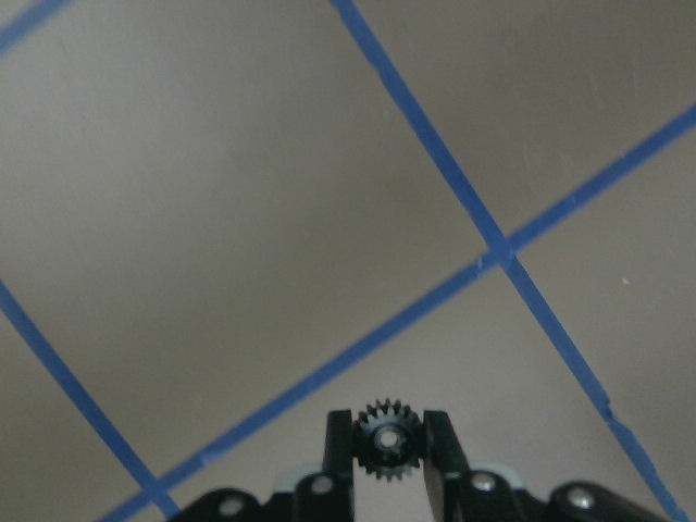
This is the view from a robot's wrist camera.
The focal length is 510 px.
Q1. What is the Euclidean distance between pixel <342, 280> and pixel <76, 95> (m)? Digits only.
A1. 0.173

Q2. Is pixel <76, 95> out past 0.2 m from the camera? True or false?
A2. true

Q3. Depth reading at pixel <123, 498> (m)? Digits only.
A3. 0.295

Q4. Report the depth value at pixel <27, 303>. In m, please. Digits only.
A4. 0.281

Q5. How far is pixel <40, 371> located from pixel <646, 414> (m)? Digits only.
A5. 0.348

